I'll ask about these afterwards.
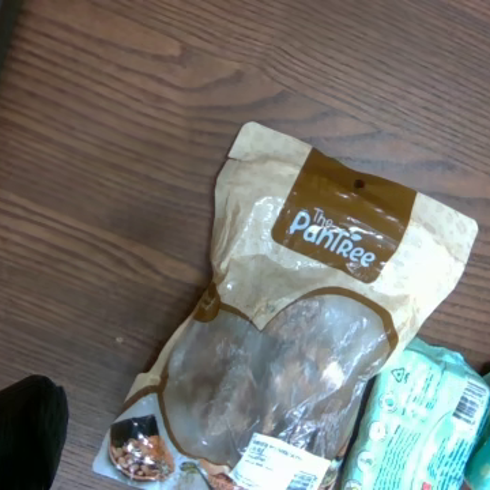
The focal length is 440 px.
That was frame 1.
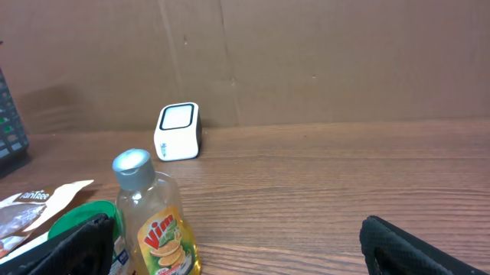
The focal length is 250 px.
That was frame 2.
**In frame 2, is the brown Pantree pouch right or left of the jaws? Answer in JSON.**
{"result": "left"}

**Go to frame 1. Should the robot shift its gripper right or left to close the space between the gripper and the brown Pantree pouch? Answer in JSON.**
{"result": "right"}

